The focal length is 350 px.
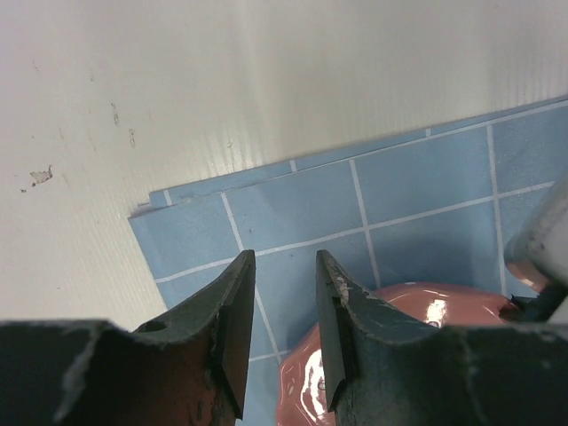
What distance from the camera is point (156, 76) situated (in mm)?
198

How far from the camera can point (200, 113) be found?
20.4 cm

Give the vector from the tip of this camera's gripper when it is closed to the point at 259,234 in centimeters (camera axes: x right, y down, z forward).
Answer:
(-1.7, -0.5, 7.6)

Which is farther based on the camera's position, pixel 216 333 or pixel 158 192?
pixel 158 192

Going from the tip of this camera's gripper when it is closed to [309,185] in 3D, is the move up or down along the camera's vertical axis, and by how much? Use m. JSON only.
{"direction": "up", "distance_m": 0.035}

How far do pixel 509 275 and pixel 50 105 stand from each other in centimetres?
31.0

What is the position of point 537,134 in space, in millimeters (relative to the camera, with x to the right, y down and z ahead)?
(145, -46, 201)

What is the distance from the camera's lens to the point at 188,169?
21.5cm

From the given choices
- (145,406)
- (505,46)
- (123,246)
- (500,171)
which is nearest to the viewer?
(145,406)

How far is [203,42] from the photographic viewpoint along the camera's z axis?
0.19 meters

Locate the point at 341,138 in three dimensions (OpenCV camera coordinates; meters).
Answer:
(0.031, -0.044, 0.206)

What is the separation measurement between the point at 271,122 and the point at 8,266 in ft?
0.69

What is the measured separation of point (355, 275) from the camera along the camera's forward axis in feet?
0.76

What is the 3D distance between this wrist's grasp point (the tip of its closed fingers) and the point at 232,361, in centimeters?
6.9

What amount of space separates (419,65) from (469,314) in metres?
0.15

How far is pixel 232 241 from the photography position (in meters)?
0.23

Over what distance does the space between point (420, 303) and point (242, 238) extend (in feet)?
0.39

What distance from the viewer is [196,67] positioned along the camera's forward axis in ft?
0.64

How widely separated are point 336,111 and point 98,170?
15.2cm

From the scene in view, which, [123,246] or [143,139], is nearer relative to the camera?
[143,139]

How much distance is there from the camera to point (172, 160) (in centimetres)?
21.3

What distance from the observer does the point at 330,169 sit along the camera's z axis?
0.21 meters

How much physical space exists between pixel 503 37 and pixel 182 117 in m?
0.19

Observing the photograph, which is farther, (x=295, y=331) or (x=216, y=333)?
(x=295, y=331)

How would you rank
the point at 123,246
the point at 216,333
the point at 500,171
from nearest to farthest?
the point at 216,333
the point at 500,171
the point at 123,246

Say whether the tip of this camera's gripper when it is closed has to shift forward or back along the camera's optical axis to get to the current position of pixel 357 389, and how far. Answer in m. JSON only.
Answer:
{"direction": "back", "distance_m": 0.087}

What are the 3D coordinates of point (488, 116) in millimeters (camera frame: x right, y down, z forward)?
(115, -55, 198)
